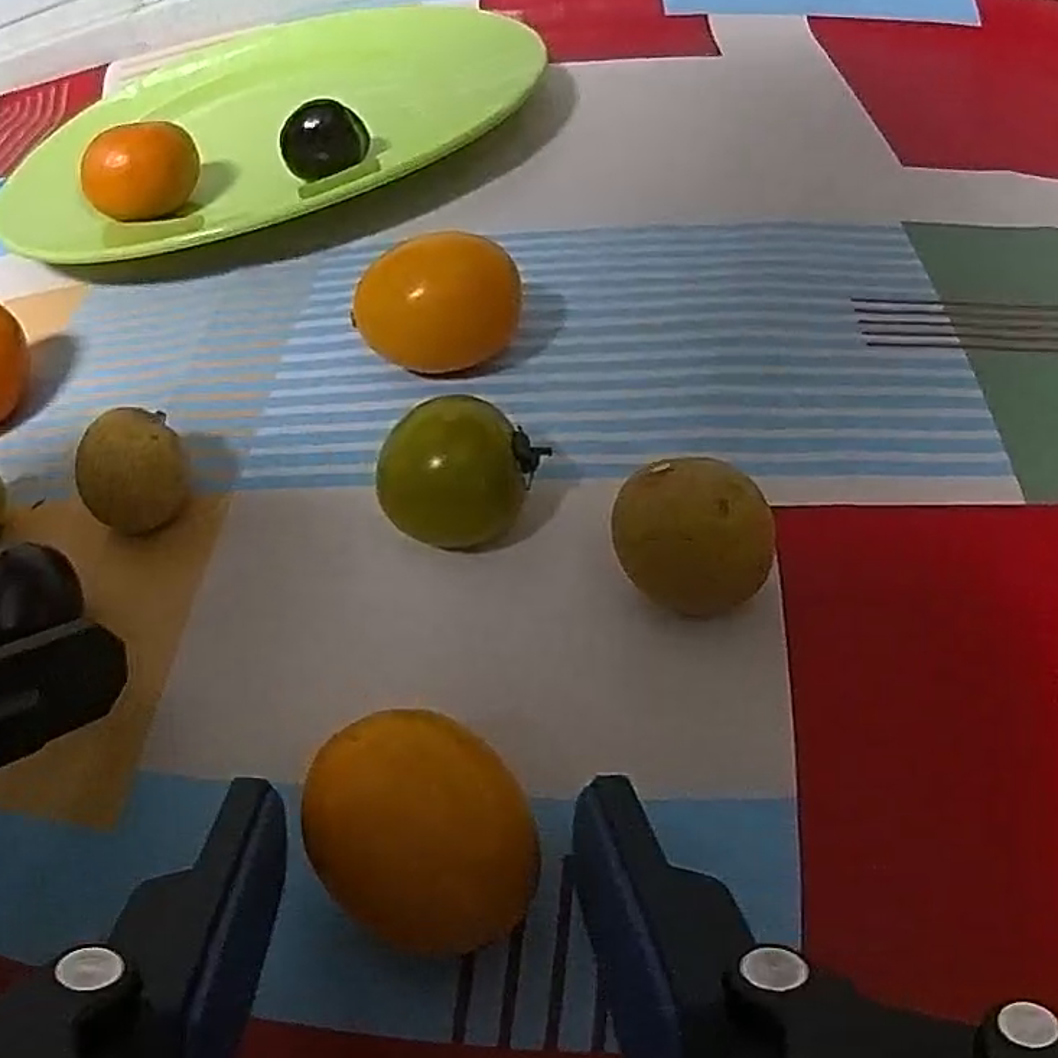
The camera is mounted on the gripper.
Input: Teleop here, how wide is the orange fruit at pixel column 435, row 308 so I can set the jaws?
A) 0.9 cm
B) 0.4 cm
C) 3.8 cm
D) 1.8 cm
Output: C)
